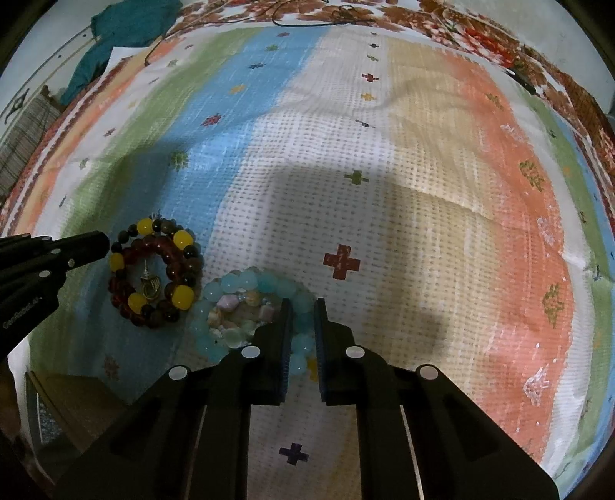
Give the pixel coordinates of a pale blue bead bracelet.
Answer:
(246, 307)

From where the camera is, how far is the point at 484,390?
3.91 inches

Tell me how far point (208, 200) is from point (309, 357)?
12.0 centimetres

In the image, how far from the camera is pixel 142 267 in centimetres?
14.1

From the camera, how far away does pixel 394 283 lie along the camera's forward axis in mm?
126

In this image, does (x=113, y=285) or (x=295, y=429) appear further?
(x=113, y=285)

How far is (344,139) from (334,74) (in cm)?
12.3

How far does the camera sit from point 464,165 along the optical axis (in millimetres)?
153

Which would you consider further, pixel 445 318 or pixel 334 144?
pixel 334 144

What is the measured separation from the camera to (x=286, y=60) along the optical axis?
0.227 meters

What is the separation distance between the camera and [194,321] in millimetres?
120

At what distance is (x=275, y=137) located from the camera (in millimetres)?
166

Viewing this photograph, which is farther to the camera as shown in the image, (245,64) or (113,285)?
(245,64)

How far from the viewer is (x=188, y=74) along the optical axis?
0.239 m

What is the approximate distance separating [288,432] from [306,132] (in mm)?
200

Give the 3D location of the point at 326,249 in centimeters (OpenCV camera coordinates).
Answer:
(1.1, -0.1, 13.5)

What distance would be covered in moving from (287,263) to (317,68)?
0.237 m

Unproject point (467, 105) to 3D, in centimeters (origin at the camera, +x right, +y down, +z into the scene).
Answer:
(18.7, -17.0, 18.9)
